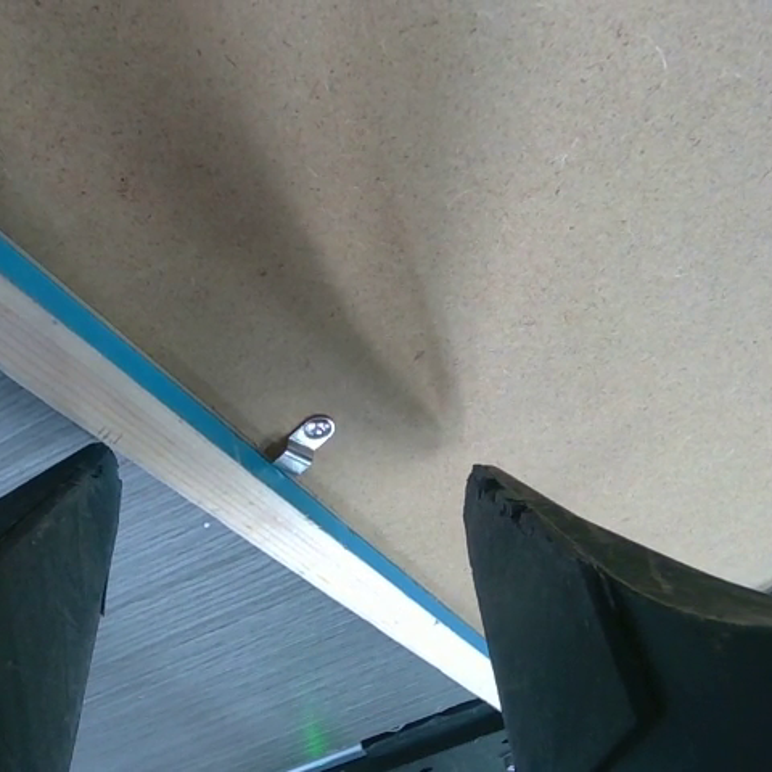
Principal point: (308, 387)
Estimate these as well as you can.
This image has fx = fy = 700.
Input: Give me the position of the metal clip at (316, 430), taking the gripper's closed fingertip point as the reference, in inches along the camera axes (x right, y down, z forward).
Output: (0.2, -0.3, 0.4)
